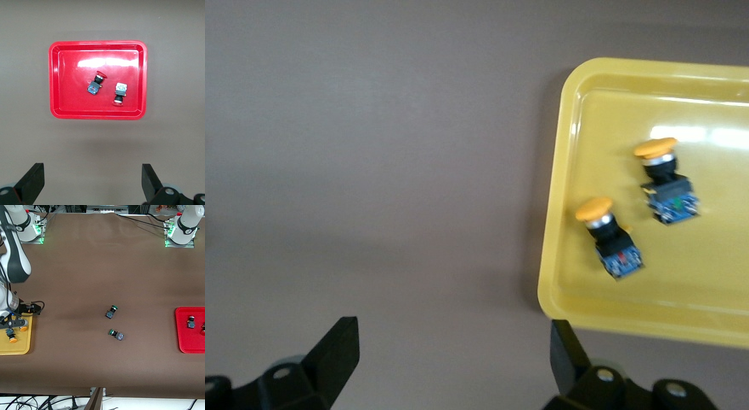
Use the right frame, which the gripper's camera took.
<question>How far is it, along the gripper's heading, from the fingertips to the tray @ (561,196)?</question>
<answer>6.2 inches</answer>
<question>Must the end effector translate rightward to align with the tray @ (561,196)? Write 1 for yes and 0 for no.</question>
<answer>1</answer>
